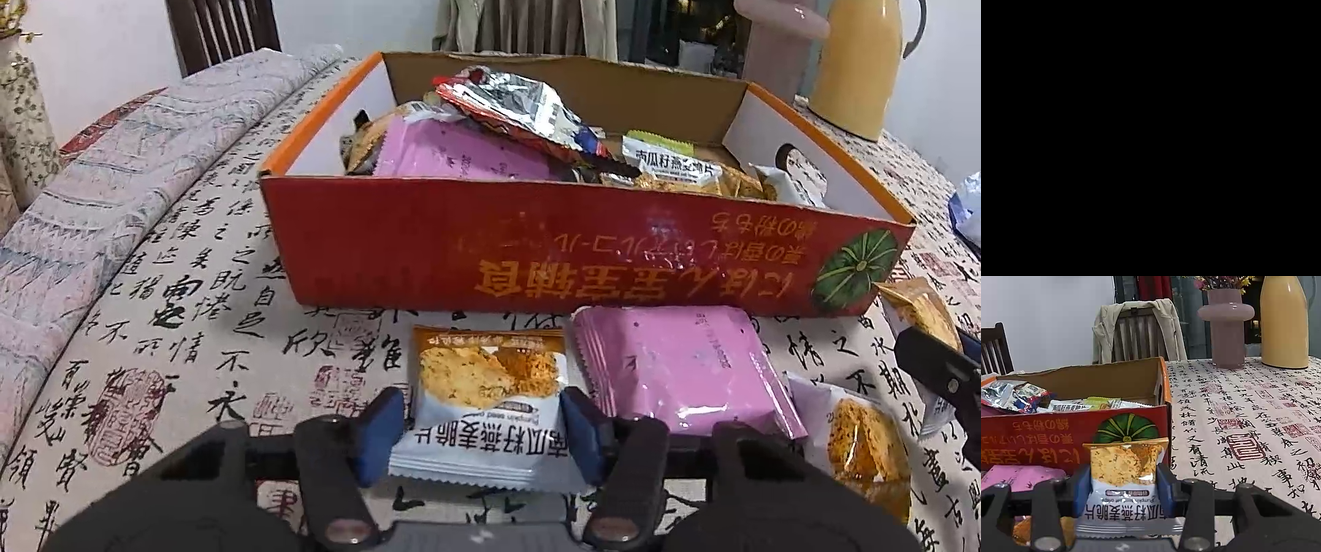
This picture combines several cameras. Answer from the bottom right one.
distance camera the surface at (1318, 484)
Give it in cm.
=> 19.0 centimetres
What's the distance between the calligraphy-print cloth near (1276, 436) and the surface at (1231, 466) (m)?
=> 0.087 metres
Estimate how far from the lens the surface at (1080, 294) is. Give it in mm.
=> 1792 millimetres
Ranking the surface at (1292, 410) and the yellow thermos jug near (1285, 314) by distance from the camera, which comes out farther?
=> the yellow thermos jug near (1285, 314)
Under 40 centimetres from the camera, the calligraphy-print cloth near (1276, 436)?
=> yes
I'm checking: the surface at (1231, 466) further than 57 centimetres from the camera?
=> no
